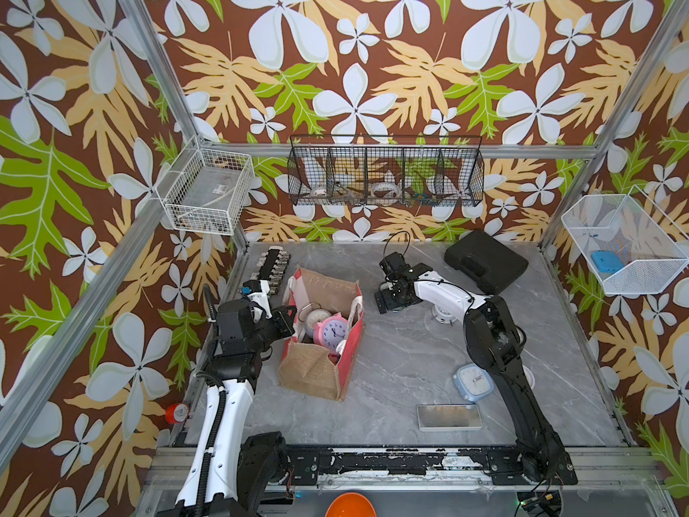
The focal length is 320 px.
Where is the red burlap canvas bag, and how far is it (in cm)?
(305, 366), 76.0 cm
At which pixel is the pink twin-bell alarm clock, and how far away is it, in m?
(327, 333), 0.846 m
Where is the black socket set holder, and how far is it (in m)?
(271, 267), 1.135 m
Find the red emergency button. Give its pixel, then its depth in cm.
(172, 414), 82.0 cm
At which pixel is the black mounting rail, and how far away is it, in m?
(327, 466), 0.764 m
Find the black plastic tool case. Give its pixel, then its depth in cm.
(500, 261), 111.7 cm
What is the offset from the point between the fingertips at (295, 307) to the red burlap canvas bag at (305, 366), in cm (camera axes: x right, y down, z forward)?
3.4, 13.8, -3.4
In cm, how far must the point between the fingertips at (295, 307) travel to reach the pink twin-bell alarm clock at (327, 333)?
11.6
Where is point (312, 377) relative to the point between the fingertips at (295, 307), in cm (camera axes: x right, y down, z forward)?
5.6, 15.7, -5.8
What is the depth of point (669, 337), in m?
0.716
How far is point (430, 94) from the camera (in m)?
0.838
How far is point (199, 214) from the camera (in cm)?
77.1
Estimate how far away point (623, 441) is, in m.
0.818
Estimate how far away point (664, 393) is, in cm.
73.2
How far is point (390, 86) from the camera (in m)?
0.822
